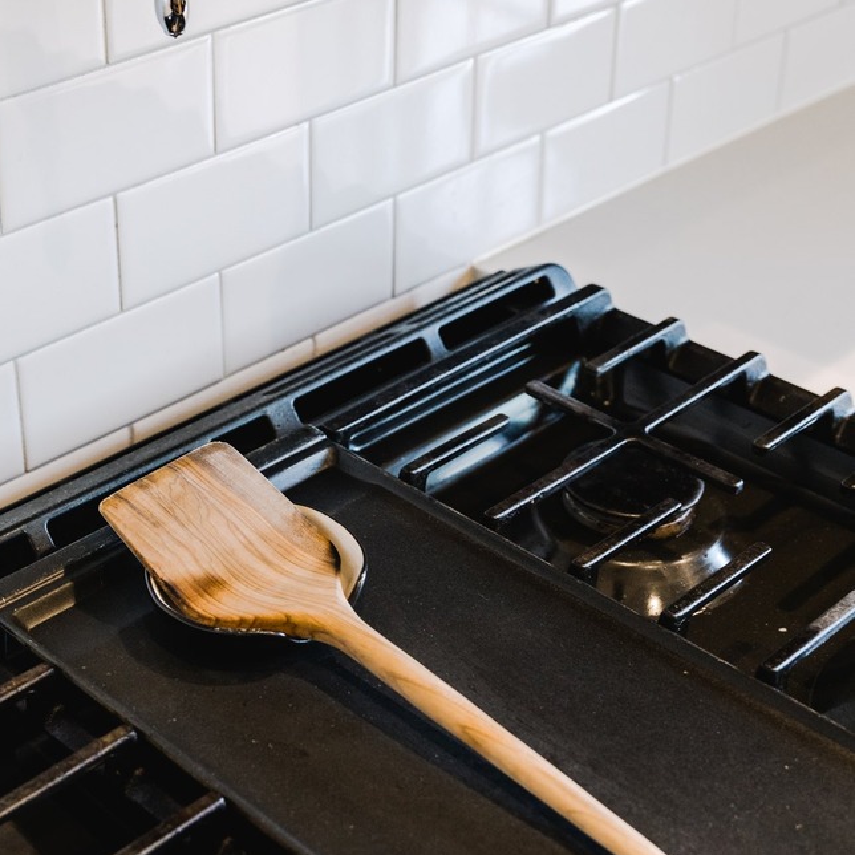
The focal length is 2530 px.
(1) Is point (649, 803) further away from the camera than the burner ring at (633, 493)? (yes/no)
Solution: no
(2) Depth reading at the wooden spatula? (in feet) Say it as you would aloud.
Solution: four feet
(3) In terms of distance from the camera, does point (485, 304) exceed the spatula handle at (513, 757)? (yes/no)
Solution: yes
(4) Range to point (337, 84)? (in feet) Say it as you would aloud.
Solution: five feet
